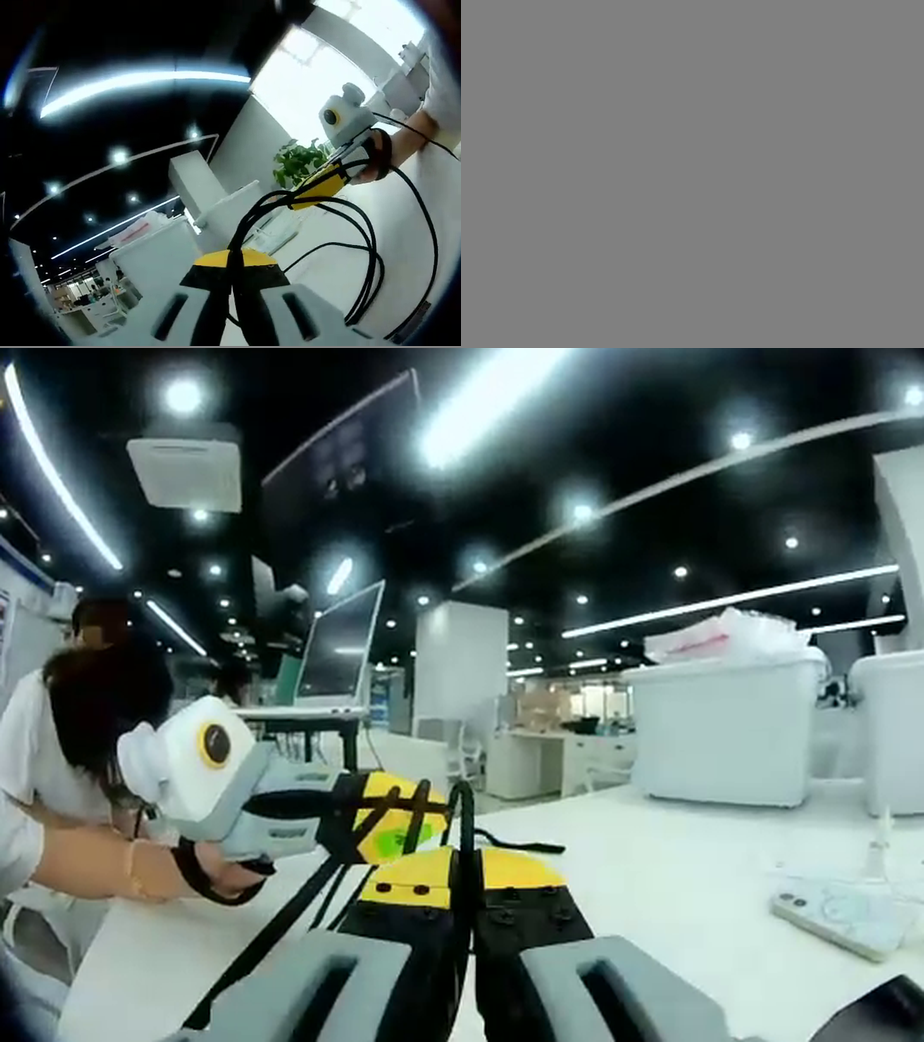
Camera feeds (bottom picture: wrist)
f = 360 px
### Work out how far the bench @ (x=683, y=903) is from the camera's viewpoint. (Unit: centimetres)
25.1 centimetres

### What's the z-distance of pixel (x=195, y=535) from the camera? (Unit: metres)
2.939 metres

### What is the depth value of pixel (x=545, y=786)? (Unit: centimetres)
401.2 centimetres

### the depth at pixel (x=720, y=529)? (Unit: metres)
2.841 metres

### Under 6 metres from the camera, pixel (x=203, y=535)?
yes

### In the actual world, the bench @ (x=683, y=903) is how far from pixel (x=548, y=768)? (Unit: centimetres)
390.8 centimetres

